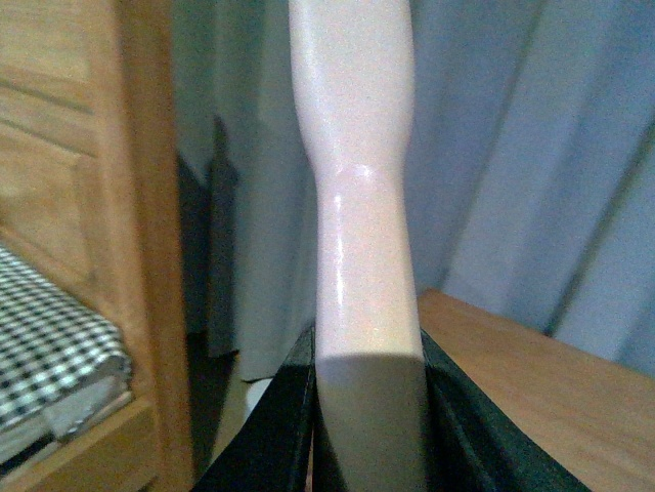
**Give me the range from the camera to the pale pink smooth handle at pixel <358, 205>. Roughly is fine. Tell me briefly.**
The camera is separated from the pale pink smooth handle at pixel <358, 205> by 4 inches.

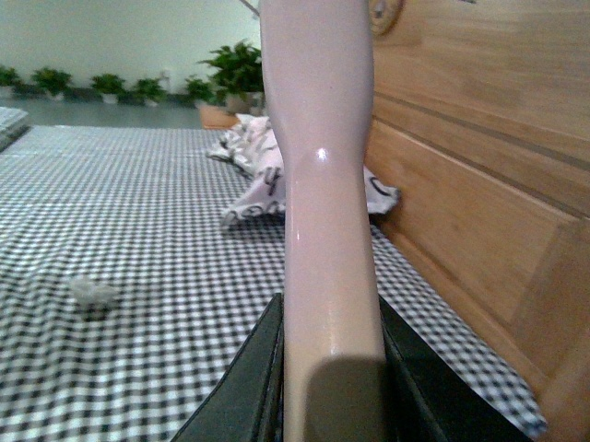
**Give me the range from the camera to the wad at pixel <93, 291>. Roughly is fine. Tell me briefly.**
The camera is separated from the wad at pixel <93, 291> by 23 inches.

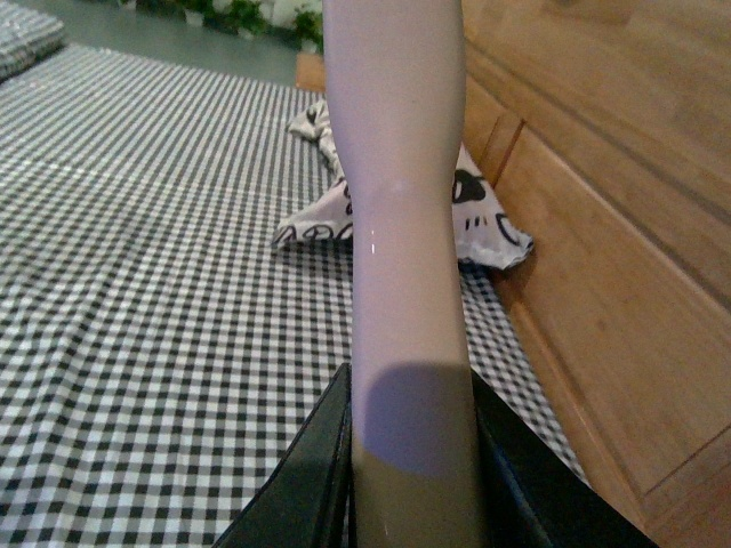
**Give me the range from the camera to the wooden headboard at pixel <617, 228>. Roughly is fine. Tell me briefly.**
The camera is separated from the wooden headboard at pixel <617, 228> by 21 inches.

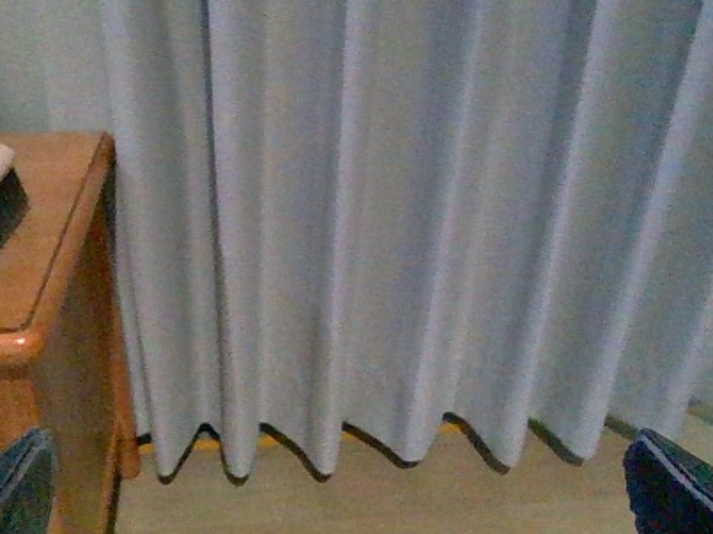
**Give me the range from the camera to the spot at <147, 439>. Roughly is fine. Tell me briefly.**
The camera is separated from the spot at <147, 439> by 40 inches.

